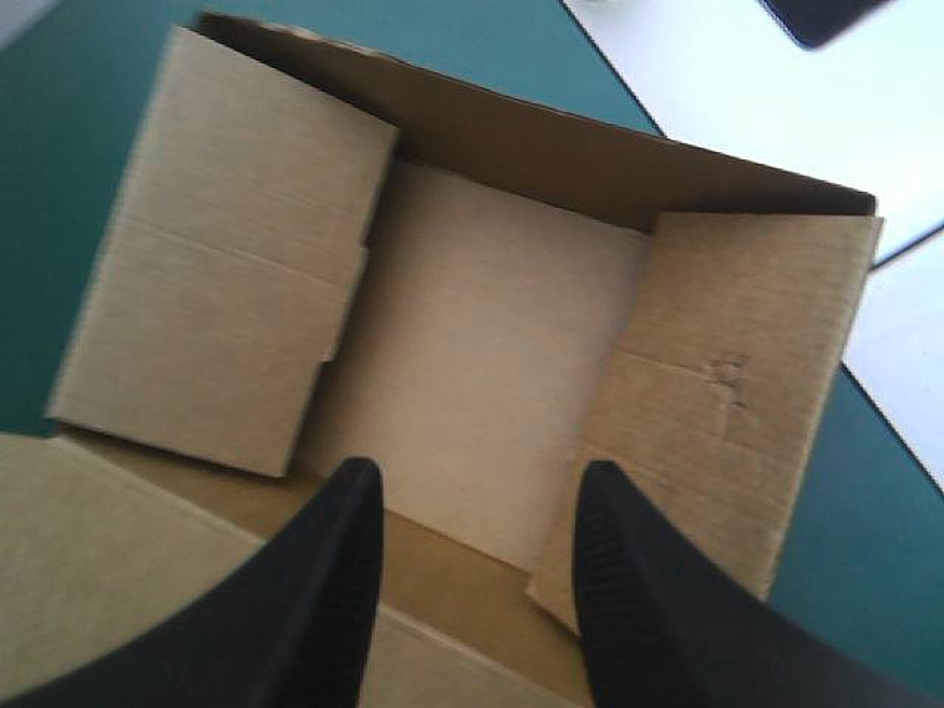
How much more forward travel do the fingers need to be level with the tray near x=487, y=370? (in cm) Roughly is fine. Say it as you would aloud. Answer: Twenty-five centimetres
